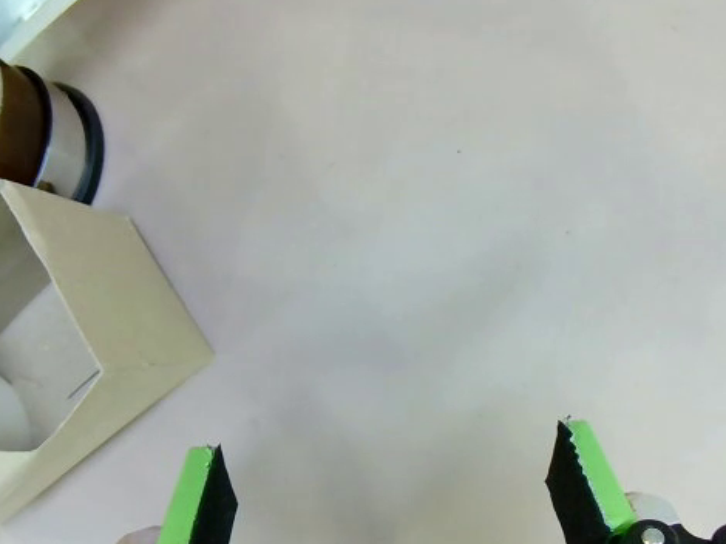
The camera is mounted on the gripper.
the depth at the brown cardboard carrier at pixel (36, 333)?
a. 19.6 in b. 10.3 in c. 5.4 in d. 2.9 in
b
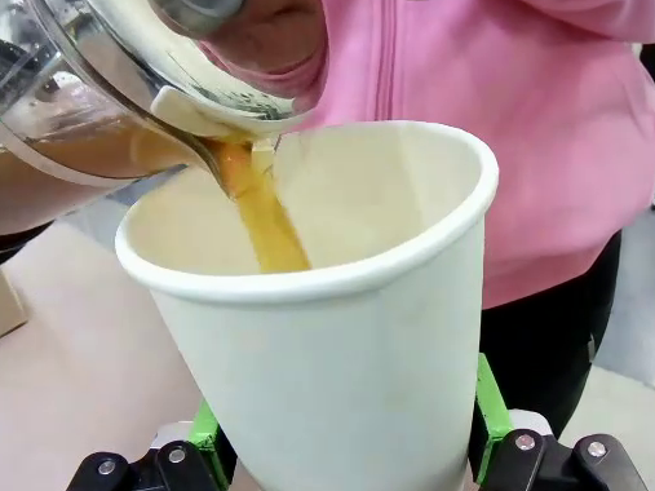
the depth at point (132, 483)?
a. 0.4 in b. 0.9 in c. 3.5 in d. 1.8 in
c
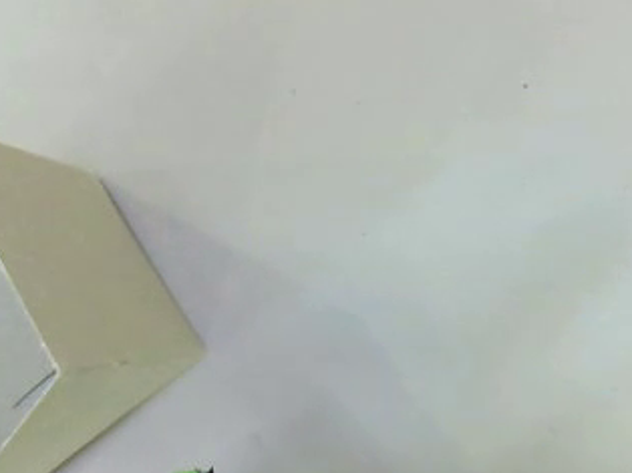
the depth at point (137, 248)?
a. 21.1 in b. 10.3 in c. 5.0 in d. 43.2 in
b
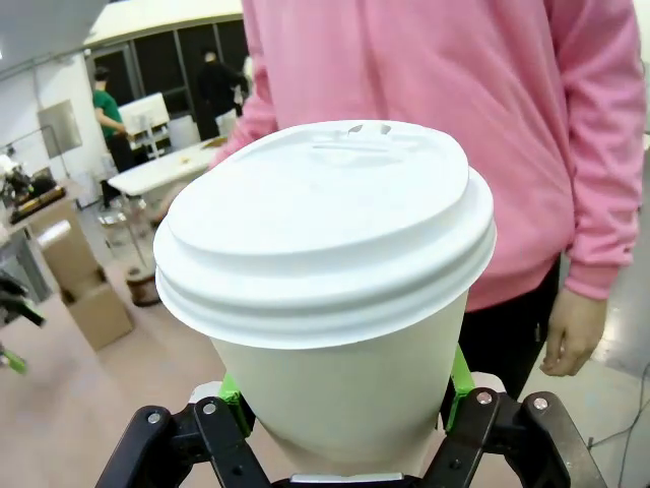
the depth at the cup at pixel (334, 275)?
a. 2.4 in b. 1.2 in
a
